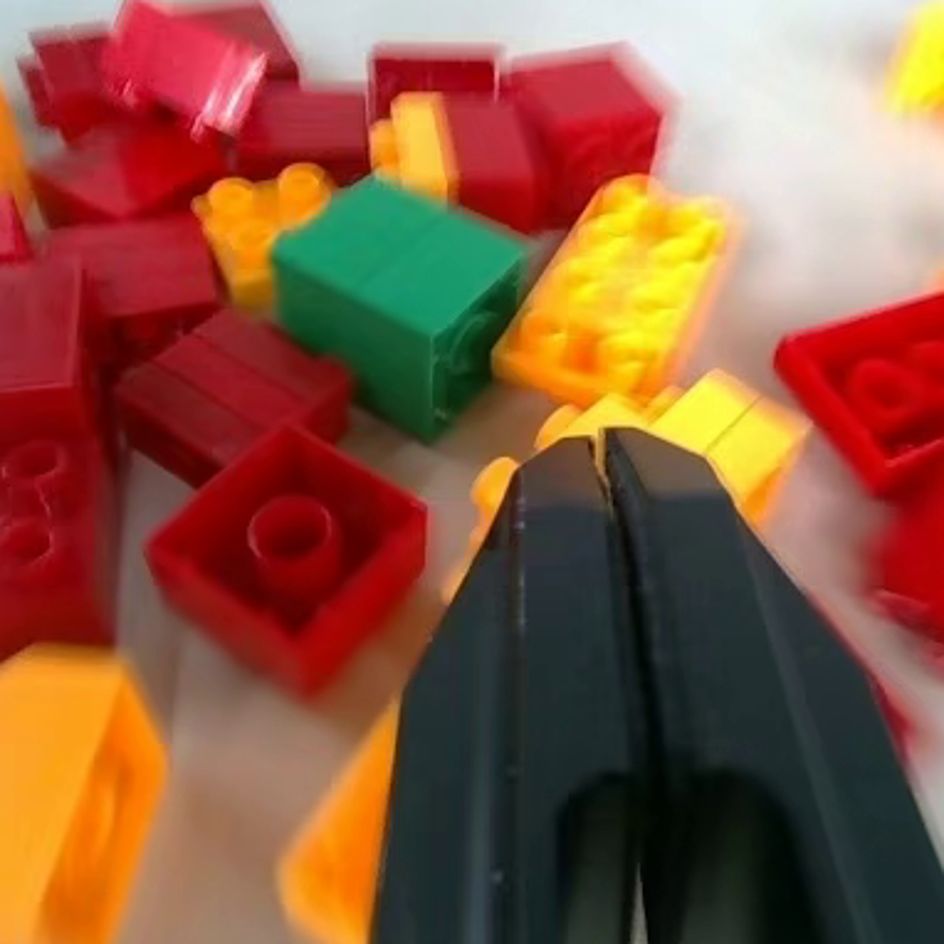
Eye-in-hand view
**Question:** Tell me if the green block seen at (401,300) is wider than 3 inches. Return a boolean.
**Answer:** False

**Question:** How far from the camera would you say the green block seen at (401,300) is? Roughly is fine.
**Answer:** 16 centimetres.

